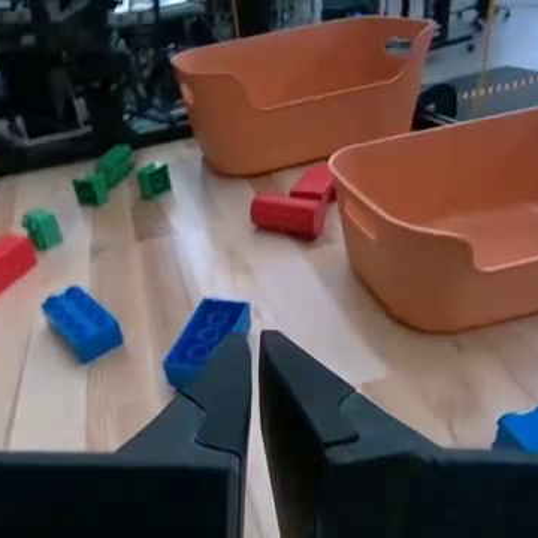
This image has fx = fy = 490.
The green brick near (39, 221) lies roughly 0.396 m from the fingertips.
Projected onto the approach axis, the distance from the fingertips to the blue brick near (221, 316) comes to 0.184 m.
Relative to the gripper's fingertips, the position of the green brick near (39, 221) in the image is higher.
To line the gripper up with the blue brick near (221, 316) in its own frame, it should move 0.003 m right and 0.079 m down.
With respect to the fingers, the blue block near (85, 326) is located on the left.
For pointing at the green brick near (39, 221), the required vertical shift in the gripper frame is down.
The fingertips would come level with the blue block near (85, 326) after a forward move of 0.192 m.
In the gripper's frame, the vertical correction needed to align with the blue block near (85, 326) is 0.091 m down.
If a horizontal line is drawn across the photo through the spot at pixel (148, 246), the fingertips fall below it.
